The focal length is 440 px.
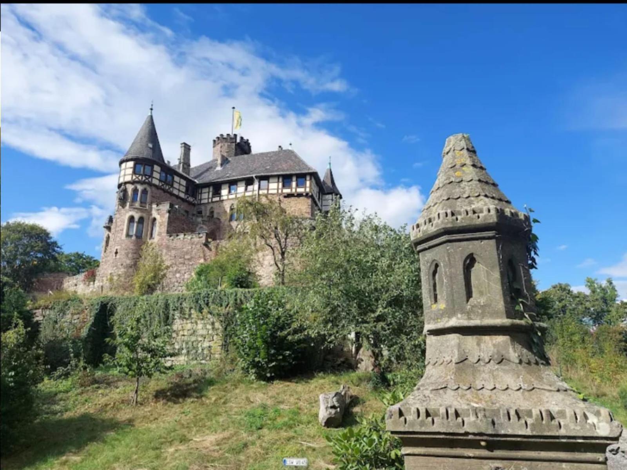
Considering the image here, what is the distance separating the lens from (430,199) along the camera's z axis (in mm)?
4098

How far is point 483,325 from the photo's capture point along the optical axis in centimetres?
338

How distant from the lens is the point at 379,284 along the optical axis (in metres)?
13.7

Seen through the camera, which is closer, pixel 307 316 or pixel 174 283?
pixel 307 316

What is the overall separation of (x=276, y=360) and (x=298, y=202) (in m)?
23.8

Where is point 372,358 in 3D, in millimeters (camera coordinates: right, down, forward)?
(2027, 4257, 15086)

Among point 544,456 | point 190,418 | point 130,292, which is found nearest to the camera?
point 544,456

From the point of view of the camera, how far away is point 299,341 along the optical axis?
15.1 m

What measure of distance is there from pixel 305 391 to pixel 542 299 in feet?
25.9

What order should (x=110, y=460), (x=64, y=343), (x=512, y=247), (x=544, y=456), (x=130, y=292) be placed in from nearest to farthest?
1. (x=544, y=456)
2. (x=512, y=247)
3. (x=110, y=460)
4. (x=64, y=343)
5. (x=130, y=292)

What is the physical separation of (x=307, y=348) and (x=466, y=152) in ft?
40.5

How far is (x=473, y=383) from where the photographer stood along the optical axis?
10.7 feet

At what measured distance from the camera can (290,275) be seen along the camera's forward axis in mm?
19641

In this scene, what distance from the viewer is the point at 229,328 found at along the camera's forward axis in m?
17.4

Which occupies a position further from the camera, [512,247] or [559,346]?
[559,346]

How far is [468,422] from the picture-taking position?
3.01 meters

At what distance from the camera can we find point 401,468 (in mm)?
4566

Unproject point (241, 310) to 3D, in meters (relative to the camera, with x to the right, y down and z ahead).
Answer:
(-2.85, 3.03, 17.52)

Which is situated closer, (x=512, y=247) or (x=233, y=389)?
(x=512, y=247)

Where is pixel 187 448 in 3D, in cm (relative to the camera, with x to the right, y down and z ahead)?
(-281, 480, 984)

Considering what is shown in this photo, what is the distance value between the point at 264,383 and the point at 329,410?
385 centimetres

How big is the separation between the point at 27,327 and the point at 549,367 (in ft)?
67.8

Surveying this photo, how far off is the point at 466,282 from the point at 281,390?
10954 millimetres
